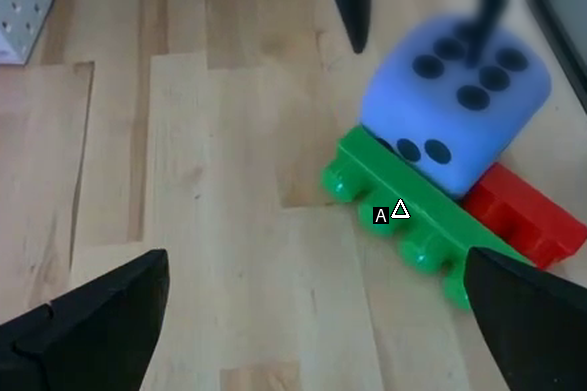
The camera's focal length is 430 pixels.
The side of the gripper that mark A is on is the right.
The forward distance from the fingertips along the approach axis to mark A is 137 mm.
